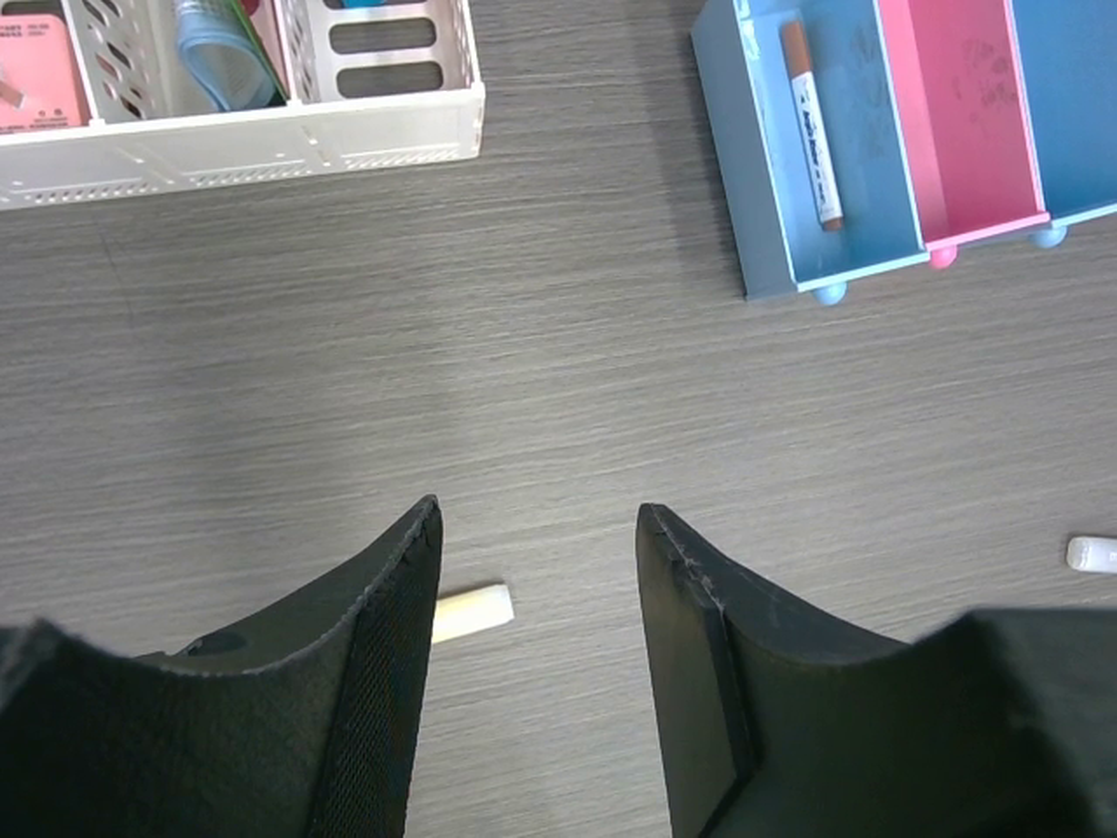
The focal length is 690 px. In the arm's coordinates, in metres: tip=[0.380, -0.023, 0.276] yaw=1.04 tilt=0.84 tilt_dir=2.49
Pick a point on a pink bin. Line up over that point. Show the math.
Pink bin: pixel (952, 48)
Where the gripper would land: (490, 433)
Error right in the picture ≈ 0.267 m
Error up in the picture ≈ 0.224 m
Picture right, in the arm's axes = (cos(yaw), sin(yaw)) = (cos(1.04), sin(1.04)) = (0.506, 0.862)
Picture up, in the arm's axes = (-sin(yaw), cos(yaw)) = (-0.862, 0.506)
Move = error right × picture right + error up × picture up = 0.267 × (0.506, 0.862) + 0.224 × (-0.862, 0.506) = (-0.058, 0.343) m
Target = tip + move = (0.380, -0.023) + (-0.058, 0.343) = (0.322, 0.320) m
Distance to move = √((-0.058)² + 0.343²) = 0.348 m
Lined up to begin with (within 0.02 m)? 0.348 ≥ 0.02, so no
